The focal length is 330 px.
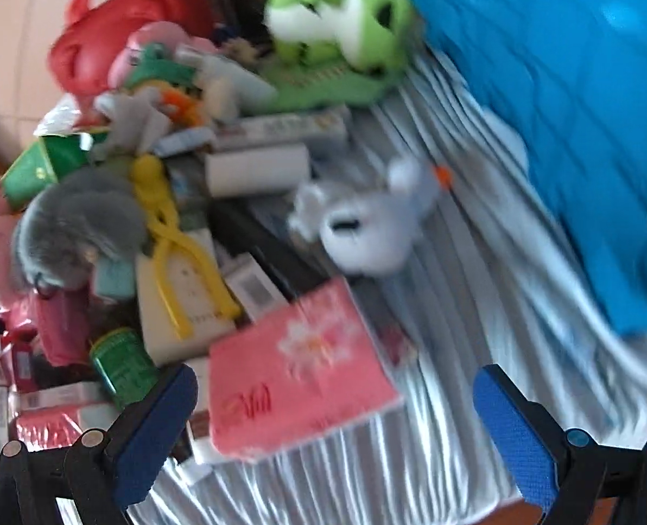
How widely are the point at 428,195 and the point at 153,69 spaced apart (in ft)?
1.16

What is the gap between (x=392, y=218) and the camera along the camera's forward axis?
0.765 ft

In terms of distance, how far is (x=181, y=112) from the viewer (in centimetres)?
34.0

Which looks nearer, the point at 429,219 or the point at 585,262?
the point at 585,262

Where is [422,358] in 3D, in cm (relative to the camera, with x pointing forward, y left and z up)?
(23.1, -7.2, -7.1)

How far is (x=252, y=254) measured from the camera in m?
0.28

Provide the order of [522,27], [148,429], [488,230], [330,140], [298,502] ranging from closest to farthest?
[148,429]
[522,27]
[298,502]
[488,230]
[330,140]

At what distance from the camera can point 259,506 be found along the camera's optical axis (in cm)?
20.2

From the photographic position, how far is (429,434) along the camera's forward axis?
20.4 cm

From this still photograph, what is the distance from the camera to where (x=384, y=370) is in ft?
0.56

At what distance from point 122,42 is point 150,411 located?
520mm

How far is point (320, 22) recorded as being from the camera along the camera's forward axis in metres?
0.35

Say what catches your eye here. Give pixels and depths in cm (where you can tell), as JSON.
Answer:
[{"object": "white plush", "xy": [369, 224], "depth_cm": 22.9}, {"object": "blue bin", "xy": [614, 89]}, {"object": "pink tissue pack", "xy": [299, 371], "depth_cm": 18.6}]

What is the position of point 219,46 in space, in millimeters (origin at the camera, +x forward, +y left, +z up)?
(455, 178, 361)

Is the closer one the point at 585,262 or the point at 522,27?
the point at 522,27

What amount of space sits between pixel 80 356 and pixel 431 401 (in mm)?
284

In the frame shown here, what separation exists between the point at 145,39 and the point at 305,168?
31.0 cm

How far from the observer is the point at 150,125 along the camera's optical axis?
0.987 ft
